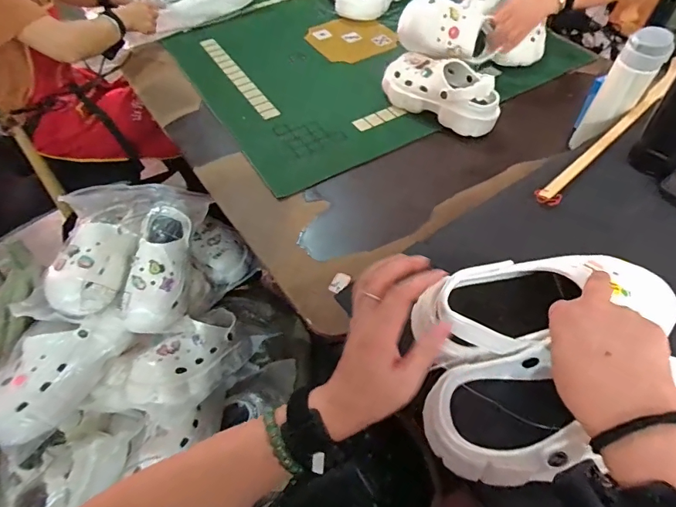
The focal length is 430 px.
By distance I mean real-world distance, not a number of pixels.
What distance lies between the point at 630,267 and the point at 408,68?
0.643m

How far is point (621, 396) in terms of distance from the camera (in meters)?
0.267

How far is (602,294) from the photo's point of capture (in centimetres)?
34.0

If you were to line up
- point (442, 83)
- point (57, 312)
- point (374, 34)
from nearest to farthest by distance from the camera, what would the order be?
point (57, 312) < point (442, 83) < point (374, 34)

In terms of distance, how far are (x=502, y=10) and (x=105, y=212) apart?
919 mm

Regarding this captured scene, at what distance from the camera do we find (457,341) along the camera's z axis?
0.404 m

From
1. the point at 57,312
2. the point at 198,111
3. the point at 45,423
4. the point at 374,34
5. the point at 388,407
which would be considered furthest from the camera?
the point at 374,34

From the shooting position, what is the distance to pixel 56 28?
88.0 centimetres

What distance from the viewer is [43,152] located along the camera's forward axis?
3.366 ft

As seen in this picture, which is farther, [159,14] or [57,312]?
[159,14]

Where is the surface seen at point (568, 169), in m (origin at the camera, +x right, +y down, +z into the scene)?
(0.338, -0.123, 0.637)

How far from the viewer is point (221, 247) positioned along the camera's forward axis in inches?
36.47

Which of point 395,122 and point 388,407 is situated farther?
point 395,122

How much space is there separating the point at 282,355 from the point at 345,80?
25.66 inches

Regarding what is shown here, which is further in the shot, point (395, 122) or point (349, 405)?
point (395, 122)

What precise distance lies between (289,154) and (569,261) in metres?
0.591

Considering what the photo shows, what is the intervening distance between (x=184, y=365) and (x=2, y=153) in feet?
2.624

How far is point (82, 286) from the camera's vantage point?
2.357ft

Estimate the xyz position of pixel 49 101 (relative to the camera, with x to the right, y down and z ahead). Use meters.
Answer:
(-0.674, -0.355, 1.014)

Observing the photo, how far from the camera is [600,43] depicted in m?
1.242

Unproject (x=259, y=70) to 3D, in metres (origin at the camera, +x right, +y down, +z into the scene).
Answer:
(-0.191, -0.442, 1.049)

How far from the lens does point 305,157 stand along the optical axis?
34.35 inches

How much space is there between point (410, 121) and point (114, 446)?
2.635ft
